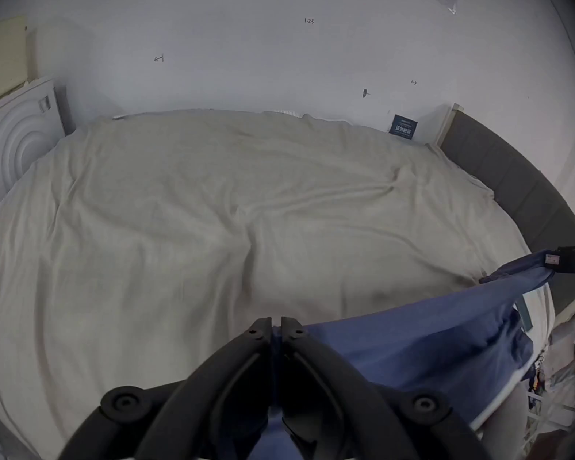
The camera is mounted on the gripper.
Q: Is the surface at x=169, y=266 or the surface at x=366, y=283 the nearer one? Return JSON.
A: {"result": "surface at x=169, y=266"}
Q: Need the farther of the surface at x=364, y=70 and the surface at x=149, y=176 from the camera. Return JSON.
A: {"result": "surface at x=364, y=70"}
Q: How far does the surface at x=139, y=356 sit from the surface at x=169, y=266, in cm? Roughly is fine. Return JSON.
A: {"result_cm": 13}
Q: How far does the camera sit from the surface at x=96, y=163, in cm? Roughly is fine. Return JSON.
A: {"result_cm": 38}
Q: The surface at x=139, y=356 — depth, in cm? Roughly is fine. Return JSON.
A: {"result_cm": 17}
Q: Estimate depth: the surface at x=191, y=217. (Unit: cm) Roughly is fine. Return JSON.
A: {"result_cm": 32}
